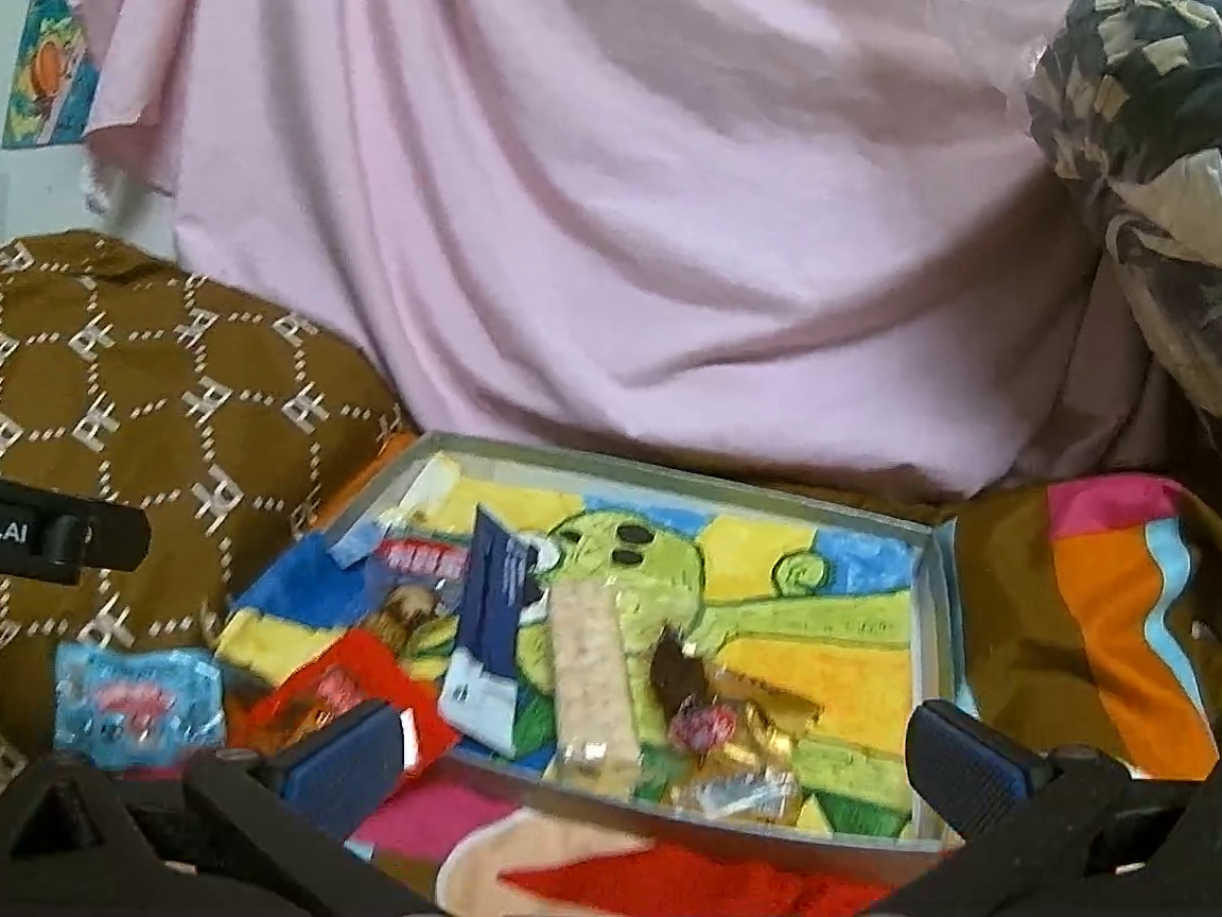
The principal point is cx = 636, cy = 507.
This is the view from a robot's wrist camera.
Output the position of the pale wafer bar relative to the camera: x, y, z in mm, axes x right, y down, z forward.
(-31, 74, 365)
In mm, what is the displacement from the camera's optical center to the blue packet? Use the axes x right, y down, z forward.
(-83, 55, 407)
